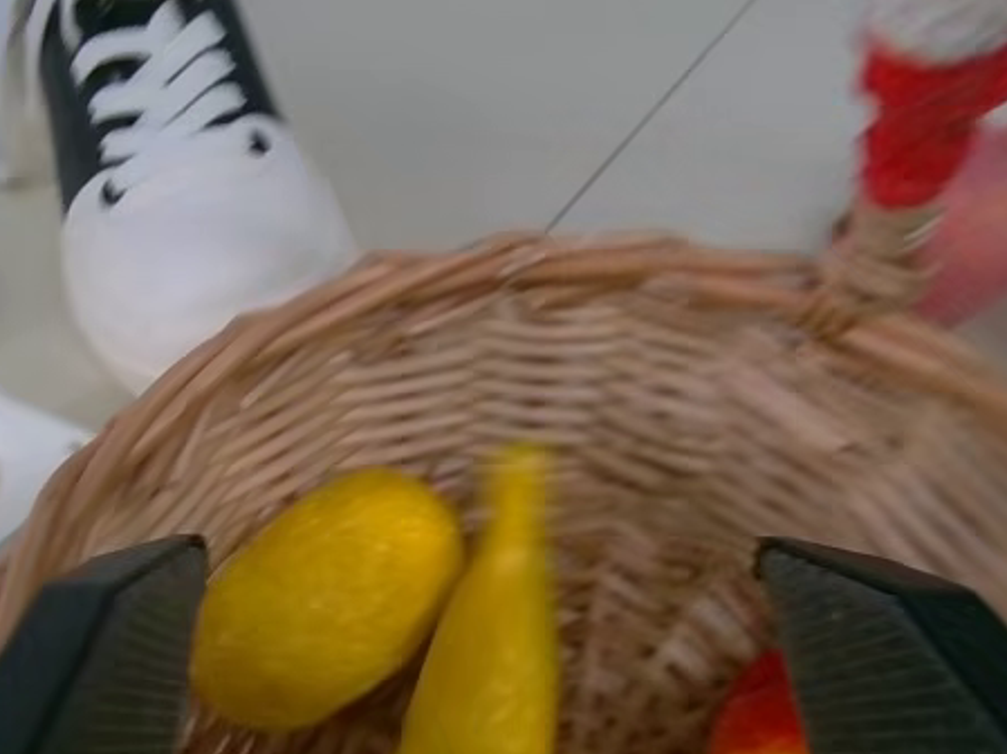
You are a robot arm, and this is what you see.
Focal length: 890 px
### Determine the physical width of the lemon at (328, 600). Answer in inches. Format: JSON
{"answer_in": 1.8}

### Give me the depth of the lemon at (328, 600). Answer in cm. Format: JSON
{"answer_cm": 19.9}

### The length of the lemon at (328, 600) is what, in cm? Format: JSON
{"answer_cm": 7.1}

